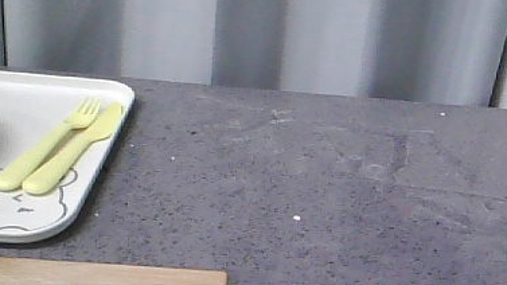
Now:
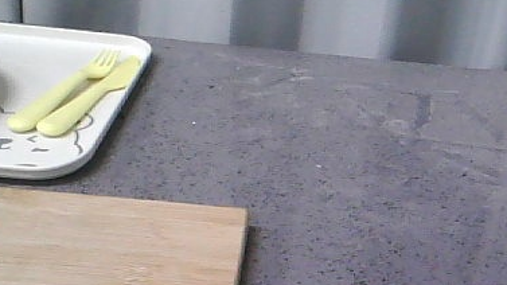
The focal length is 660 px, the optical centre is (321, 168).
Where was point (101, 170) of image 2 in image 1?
[85, 229]
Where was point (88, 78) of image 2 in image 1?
[72, 129]
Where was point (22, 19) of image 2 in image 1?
[5, 63]
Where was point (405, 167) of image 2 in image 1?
[380, 216]
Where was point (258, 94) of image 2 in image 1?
[239, 140]
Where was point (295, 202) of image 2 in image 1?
[274, 258]
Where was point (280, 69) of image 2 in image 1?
[260, 110]
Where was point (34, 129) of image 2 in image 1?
[19, 188]
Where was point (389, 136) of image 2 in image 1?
[366, 182]
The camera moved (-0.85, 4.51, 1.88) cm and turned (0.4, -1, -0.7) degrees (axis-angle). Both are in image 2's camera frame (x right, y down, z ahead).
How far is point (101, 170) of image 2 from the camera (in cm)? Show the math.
Same point in image 1: (85, 229)
Lens distortion: small
With the camera's turn undone = (85, 229) rotated by (-0.4, 1, 0.7) degrees = (97, 230)
Shift in y = 230 - 170 = 60 px
Pixels from centre = 230 - 168 = 62 px
Depth = (focal length * move down - pixels from centre * move ahead) / shift = (660 * 4.51 - 62 * 1.88) / 60 = (2976.6 - 116.56) / 60 = 2860.04 / 60 = 47.7 cm
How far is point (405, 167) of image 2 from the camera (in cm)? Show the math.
Same point in image 1: (380, 216)
Lens distortion: small
With the camera's turn undone = (380, 216) rotated by (-0.4, 1, 0.7) degrees = (391, 222)
Shift in y = 222 - 167 = 55 px
Pixels from centre = 222 - 168 = 54 px
Depth = (focal length * move down - pixels from centre * move ahead) / shift = (660 * 4.51 - 54 * 1.88) / 55 = (2976.6 - 101.52) / 55 = 2875.08 / 55 = 52.3 cm
